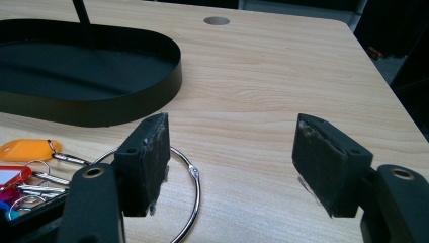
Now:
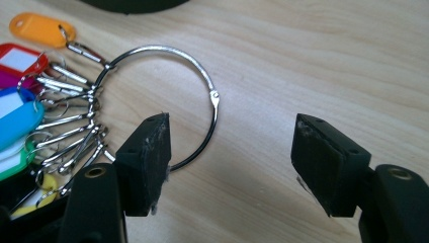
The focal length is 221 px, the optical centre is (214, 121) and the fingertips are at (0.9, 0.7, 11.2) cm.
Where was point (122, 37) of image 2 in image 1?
[105, 143]
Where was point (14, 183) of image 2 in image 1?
out of view
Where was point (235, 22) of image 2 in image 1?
[199, 117]
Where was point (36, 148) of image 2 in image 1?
out of view
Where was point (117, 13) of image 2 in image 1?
[100, 127]
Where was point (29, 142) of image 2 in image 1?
out of view
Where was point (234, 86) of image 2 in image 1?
[209, 162]
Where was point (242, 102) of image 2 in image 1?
[219, 173]
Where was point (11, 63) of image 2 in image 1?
out of view
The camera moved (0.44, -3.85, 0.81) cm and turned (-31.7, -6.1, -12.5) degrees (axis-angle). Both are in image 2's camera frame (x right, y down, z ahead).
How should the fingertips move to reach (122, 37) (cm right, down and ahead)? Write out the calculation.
In image 1: (105, 143)
Lens distortion: small
Corrected for the turn = (105, 143) rotated by (31.7, 6.1, 12.5) degrees = (133, -9)
Shift in y = -9 - 37 = -46 px
Pixels from centre = -9 - 121 = -130 px
Depth = (focal length * move down - pixels from centre * move ahead) / shift = (221 * (-3.85) - (-130) * 0.81) / (-46) = (-850.85 - (-105.3)) / (-46) = -745.55 / (-46) = 16.2 cm
Right of the camera = (x - centre x) * depth / focal length = (122 - 214) * 16.2 / 221 = -6.7 cm
Down from the camera = (y - centre y) * depth / focal length = (37 - 121) * 16.2 / 221 = -6.2 cm
From the fingertips = (right, down, depth) - fingertips = (-6.7, -6.2, 16.2) - (0.9, 0.7, 11.2) = (-7.6, -6.9, 5.0) cm
Between the fingers? no
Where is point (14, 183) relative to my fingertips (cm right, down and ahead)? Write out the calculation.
In image 1: out of view, so can't triangulate
Depth by eye: about 12.6 cm
Right of the camera = (x - centre x) * depth / focal length = (14 - 214) * 12.6 / 221 = -11.4 cm
Down from the camera = (y - centre y) * depth / focal length = (183 - 121) * 12.6 / 221 = 3.5 cm
From the fingertips = (right, down, depth) - fingertips = (-11.4, 3.5, 12.6) - (0.9, 0.7, 11.2) = (-12.3, 2.8, 1.4) cm
Between the fingers? no
